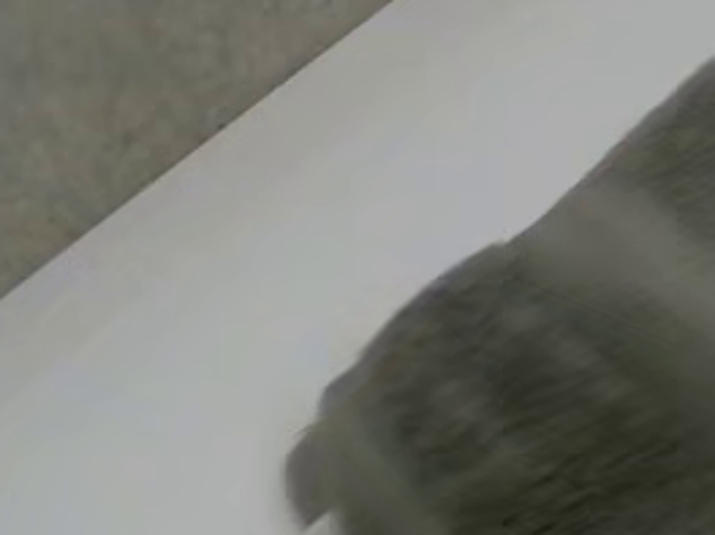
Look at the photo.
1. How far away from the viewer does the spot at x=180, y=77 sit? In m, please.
Close to 0.646 m.
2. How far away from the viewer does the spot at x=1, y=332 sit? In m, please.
Close to 0.603 m.
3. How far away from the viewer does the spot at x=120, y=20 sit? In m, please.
Close to 0.627 m.
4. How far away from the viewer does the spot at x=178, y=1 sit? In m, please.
Close to 0.632 m.
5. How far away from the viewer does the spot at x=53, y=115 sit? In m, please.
Close to 0.633 m.
